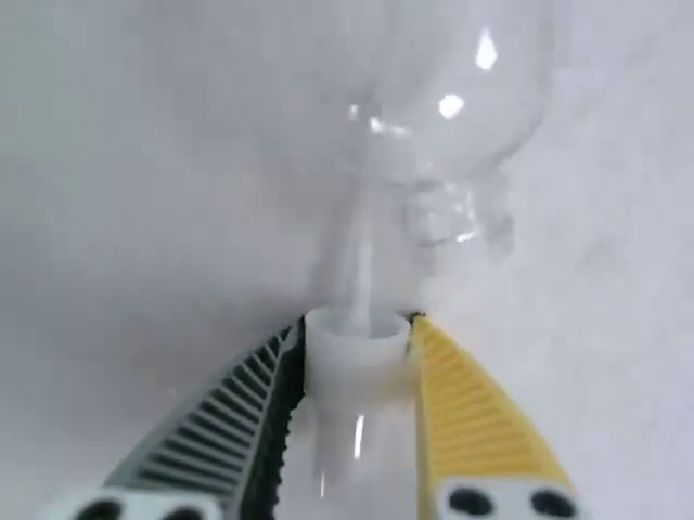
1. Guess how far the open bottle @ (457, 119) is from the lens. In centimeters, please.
Approx. 10.2 centimetres
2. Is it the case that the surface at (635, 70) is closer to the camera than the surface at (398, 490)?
Yes
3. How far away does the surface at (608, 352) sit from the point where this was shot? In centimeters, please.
Approx. 12.7 centimetres
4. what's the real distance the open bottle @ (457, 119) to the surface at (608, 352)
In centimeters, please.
Approx. 7.4 centimetres
